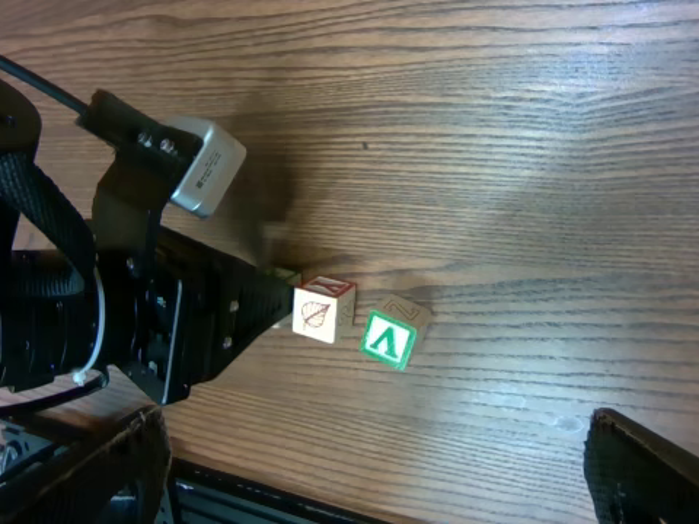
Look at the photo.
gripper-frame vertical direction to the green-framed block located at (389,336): down
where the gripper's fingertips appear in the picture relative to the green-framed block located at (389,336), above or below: below
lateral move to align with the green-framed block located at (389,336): right by 8 mm
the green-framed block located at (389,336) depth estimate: 272 mm
